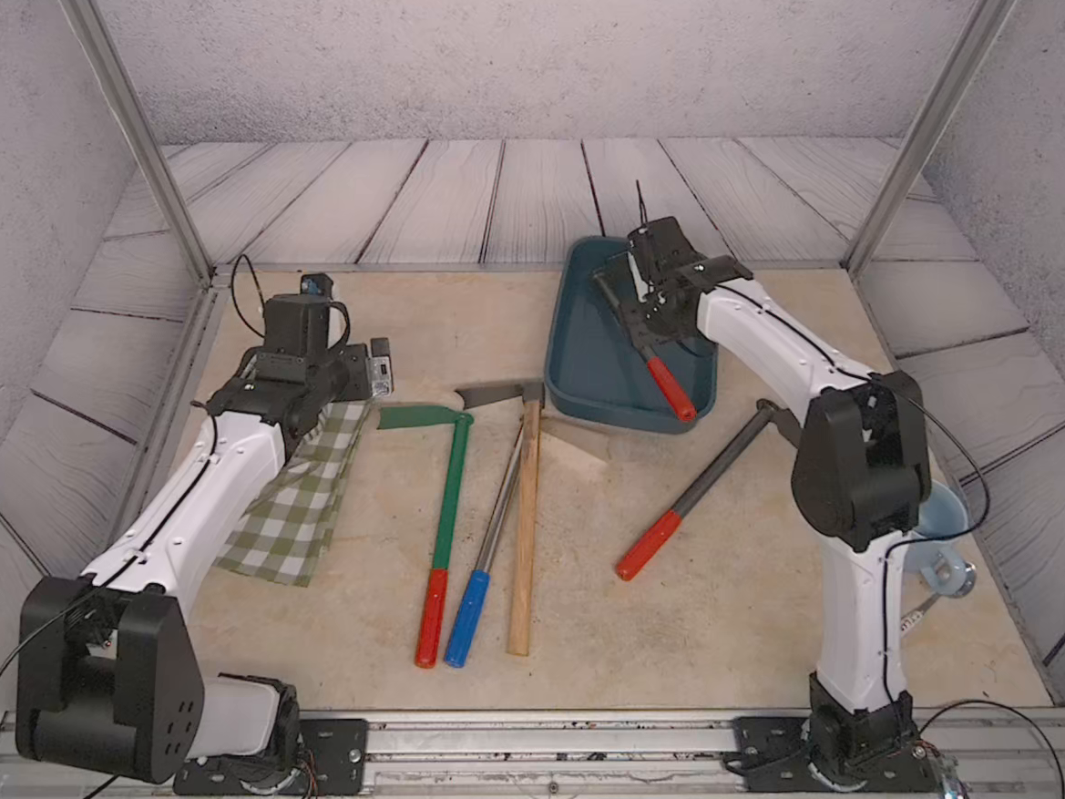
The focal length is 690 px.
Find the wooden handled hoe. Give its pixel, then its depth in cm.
(482, 391), 103.9 cm
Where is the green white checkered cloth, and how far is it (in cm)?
(288, 537), 90.7 cm
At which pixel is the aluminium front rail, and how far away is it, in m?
(992, 762), 0.759 m
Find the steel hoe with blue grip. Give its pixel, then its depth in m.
(471, 599), 0.851 m
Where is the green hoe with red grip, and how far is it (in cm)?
(435, 604), 83.6 cm
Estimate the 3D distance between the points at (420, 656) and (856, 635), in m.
0.464
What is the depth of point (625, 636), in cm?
83.6
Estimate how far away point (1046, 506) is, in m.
0.851
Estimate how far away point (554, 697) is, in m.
0.792
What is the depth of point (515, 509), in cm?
92.1
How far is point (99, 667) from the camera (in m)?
0.452
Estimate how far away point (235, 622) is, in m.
0.850
